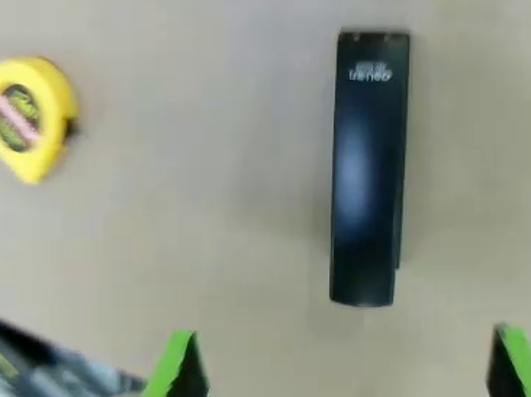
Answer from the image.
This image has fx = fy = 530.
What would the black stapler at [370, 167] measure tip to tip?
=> 0.113 m
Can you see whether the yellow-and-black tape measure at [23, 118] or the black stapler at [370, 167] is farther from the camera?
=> The yellow-and-black tape measure
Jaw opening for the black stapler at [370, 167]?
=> 0.028 m
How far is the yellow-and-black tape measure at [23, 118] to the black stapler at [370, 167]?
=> 0.186 m
